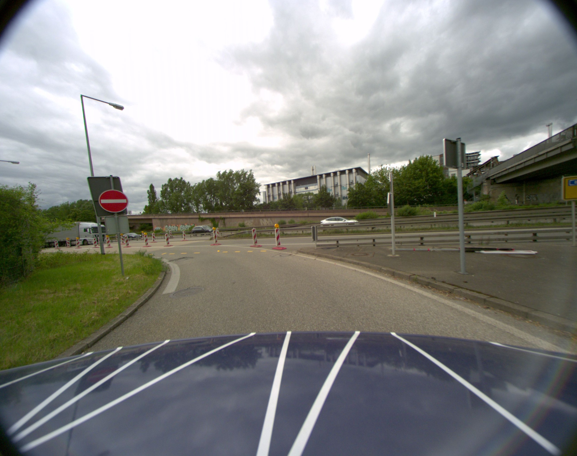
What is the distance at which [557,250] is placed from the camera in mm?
6784

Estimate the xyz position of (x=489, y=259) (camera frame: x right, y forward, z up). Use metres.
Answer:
(6.14, 6.22, -0.89)

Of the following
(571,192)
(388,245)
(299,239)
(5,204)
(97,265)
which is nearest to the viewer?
(5,204)

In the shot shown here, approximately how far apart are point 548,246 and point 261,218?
41864mm

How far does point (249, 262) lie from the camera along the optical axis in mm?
9657

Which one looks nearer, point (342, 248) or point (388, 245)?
point (388, 245)

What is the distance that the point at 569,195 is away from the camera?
6.46m

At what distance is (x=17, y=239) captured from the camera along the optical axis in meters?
5.77

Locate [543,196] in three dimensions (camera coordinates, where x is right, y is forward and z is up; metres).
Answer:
(43.63, 34.86, 5.77)

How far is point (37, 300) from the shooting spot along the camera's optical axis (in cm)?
477

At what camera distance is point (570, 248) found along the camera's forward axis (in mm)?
7056

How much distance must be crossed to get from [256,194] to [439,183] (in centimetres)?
4566

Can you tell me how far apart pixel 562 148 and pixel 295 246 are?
2899 centimetres

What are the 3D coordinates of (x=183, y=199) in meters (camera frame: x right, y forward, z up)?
(-40.62, 77.49, 11.88)

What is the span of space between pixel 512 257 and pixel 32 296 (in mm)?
12953

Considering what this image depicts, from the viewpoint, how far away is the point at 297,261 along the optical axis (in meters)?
8.90

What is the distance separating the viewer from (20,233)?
19.1 feet

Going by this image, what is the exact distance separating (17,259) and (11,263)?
50 cm

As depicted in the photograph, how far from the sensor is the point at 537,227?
11820mm

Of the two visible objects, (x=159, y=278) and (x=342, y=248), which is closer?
(x=159, y=278)

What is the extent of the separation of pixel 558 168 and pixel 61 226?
161ft

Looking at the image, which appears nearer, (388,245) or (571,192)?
(571,192)

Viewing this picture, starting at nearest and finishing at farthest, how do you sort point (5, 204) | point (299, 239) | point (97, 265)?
1. point (5, 204)
2. point (97, 265)
3. point (299, 239)
